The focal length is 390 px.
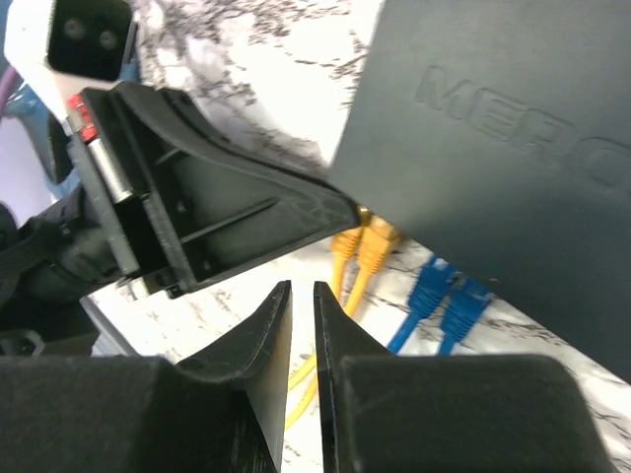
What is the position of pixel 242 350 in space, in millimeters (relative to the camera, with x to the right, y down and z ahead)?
(-16, 24, 83)

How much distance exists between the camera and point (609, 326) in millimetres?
107

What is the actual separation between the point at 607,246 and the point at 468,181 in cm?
4.1

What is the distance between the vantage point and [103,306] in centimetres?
53.0

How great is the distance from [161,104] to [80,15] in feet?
0.17

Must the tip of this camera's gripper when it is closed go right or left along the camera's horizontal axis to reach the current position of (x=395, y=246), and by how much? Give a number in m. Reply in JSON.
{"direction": "right", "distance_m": 0.042}

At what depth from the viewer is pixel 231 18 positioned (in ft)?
0.67

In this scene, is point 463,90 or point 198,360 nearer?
point 198,360

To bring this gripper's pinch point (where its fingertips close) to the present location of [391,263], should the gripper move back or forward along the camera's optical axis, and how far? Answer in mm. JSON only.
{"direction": "forward", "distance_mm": 33}

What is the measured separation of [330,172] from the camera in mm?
158

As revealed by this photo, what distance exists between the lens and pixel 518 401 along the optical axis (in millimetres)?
31

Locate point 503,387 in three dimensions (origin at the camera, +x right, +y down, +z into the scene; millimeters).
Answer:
(15, 12, 32)

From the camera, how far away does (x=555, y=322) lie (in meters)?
0.12

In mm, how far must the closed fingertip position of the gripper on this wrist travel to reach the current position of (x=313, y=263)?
70

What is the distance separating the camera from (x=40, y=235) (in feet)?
0.62

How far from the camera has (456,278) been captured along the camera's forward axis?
15.0 cm

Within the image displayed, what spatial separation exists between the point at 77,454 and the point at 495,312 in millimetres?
156

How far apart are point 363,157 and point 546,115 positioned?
2.43 inches

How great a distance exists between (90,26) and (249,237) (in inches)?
4.94

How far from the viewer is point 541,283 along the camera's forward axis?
11.6 cm

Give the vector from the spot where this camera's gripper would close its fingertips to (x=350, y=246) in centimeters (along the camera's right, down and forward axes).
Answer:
(2.1, -1.6, 3.0)

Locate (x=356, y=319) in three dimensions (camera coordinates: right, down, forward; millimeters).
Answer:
(21, 44, 209)

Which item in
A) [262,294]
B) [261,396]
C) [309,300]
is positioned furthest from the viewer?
[262,294]

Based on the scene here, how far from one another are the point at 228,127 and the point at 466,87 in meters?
0.16

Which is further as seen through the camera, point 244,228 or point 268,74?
point 268,74

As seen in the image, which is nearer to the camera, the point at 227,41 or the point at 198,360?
the point at 198,360

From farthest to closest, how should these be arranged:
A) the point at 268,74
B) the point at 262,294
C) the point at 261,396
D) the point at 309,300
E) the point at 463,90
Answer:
the point at 262,294
the point at 309,300
the point at 268,74
the point at 463,90
the point at 261,396
